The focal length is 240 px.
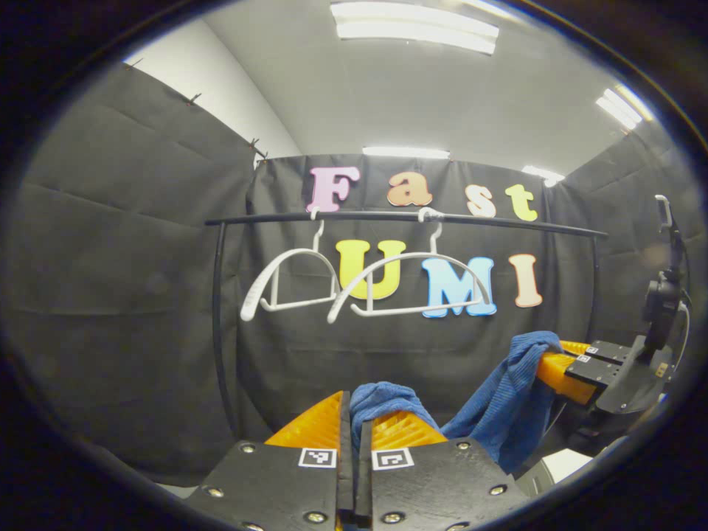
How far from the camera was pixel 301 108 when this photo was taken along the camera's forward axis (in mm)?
2142

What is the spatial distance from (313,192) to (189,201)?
65.5cm

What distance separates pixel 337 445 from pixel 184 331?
1016 mm

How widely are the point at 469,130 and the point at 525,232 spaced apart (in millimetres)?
2005

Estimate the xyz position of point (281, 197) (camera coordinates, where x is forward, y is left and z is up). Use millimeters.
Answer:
(1218, 403, 431)

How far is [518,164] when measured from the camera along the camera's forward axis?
7.348 ft

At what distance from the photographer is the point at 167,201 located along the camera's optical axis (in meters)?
0.706

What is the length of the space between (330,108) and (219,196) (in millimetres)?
2043

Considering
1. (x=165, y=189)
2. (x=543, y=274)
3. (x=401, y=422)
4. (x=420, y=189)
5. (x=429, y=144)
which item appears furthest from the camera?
(x=429, y=144)

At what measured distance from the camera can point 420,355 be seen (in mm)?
853

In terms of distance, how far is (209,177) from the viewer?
3.093ft

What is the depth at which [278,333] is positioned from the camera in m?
0.988

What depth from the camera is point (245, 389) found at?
37.73 inches

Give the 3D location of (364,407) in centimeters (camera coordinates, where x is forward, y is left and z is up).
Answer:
(10.2, -0.6, -8.4)

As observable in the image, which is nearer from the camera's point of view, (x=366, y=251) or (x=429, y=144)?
(x=366, y=251)

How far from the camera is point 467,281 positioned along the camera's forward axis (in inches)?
37.05

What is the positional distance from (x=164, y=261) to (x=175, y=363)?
47.3cm

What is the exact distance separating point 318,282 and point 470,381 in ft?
2.698

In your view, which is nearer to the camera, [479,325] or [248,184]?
[479,325]

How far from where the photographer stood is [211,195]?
96.0 cm

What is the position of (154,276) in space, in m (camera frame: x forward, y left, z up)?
(0.652, 0.751, -0.041)

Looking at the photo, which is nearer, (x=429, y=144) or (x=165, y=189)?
(x=165, y=189)

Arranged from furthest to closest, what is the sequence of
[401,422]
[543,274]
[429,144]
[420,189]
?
[429,144] → [420,189] → [543,274] → [401,422]
